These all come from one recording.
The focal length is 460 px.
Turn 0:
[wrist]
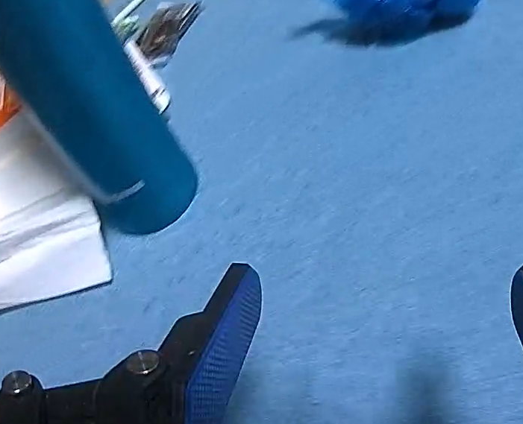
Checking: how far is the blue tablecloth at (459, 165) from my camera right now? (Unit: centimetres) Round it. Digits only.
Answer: 22
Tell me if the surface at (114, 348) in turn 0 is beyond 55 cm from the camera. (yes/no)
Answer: no
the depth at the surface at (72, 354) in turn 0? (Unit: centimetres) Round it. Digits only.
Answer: 24
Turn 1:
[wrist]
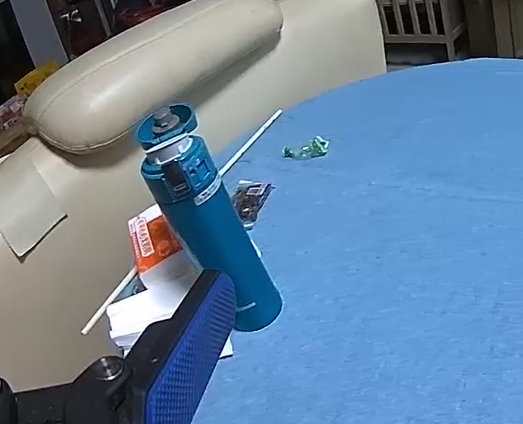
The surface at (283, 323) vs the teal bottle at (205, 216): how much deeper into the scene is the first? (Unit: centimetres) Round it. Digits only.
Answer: 8
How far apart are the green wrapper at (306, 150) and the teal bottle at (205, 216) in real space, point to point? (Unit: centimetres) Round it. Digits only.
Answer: 36
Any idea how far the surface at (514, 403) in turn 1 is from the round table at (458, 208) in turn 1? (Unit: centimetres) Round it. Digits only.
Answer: 26
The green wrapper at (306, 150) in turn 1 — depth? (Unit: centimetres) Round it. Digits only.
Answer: 71
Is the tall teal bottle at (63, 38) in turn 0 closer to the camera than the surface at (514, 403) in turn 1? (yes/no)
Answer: yes
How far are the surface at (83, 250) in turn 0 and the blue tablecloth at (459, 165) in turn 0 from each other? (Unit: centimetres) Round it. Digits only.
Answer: 22
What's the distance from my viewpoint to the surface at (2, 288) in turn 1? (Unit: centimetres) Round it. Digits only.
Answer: 59
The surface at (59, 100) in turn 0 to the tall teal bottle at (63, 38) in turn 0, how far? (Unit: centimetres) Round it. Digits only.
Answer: 3
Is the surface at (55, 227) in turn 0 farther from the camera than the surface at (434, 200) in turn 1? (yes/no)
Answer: no
